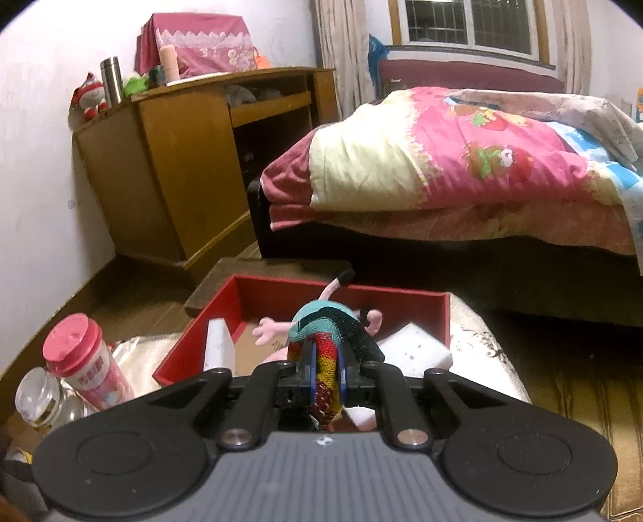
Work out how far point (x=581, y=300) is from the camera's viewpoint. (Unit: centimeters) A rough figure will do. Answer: 40 cm
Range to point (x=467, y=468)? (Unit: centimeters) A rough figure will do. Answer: 4 cm
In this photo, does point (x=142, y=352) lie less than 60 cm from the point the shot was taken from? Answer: yes
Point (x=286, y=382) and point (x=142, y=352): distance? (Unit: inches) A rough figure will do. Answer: 15 in
